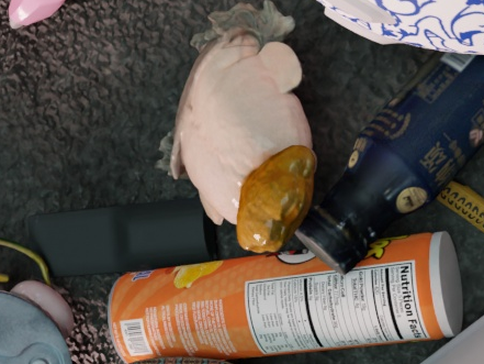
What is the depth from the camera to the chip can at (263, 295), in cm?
61.8
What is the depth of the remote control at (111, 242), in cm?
67.8
